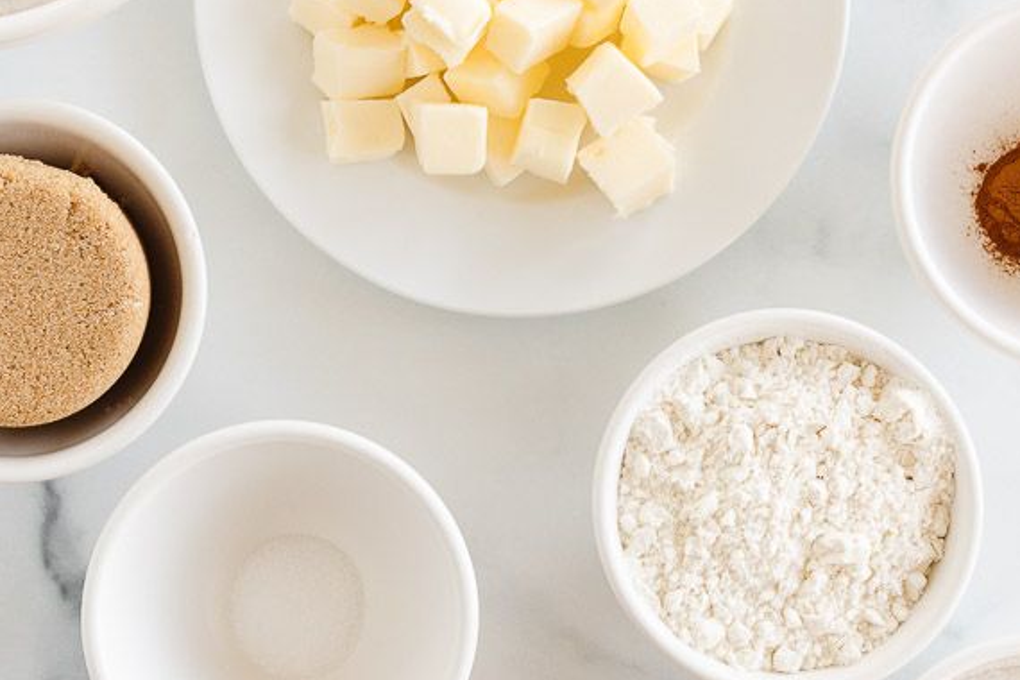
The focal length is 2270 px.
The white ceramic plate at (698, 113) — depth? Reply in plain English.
Somewhere near 61.0 cm.
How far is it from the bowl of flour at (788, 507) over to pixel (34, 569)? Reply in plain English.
I get 21.1 cm.
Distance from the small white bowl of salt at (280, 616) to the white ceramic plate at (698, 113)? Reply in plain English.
That's roughly 17.9 cm.
